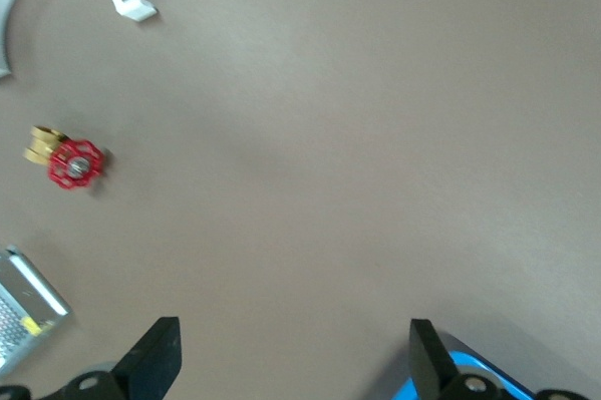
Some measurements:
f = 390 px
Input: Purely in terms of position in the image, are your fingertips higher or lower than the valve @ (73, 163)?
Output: Lower.
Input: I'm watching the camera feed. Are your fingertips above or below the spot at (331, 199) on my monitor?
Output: Below.
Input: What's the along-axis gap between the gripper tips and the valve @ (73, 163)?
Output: 21.0 cm.
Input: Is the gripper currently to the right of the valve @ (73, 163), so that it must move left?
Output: Yes.
